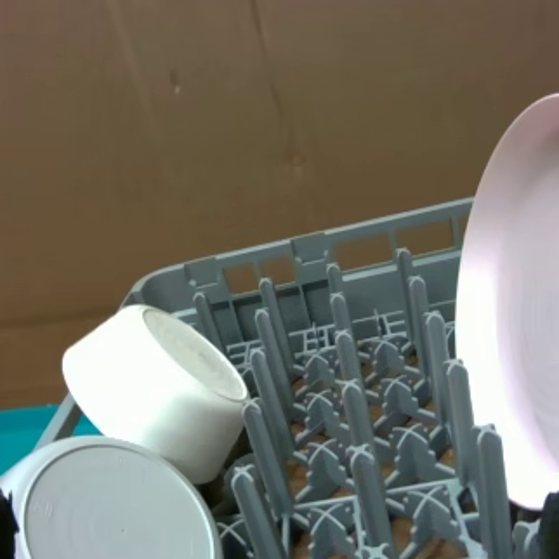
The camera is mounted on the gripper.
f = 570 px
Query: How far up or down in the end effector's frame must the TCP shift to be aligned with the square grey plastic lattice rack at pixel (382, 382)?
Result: down by 13.6 centimeters
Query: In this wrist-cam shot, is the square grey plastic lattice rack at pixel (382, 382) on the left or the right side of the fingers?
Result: right
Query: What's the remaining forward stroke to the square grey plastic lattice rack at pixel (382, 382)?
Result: 26.2 centimeters
